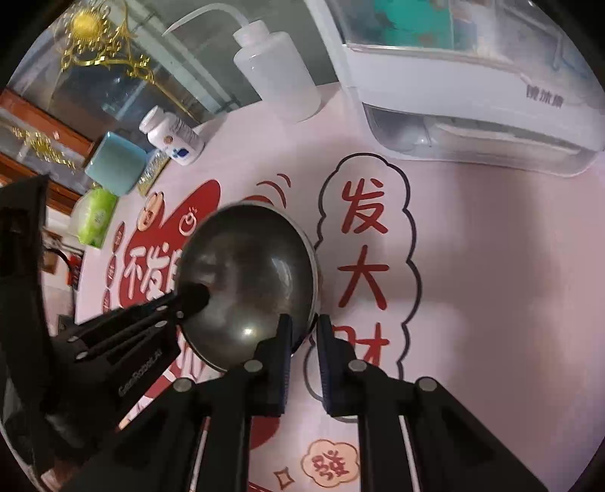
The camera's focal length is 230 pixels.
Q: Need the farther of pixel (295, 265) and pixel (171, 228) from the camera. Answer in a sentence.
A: The more distant is pixel (171, 228).
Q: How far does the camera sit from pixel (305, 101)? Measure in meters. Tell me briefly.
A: Close to 0.211 m.
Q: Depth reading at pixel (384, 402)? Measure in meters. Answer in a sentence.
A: It's 0.058 m away.
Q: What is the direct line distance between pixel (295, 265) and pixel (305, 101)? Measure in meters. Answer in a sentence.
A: I get 0.188 m.
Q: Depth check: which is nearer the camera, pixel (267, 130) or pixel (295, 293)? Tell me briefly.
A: Pixel (295, 293), it seems.
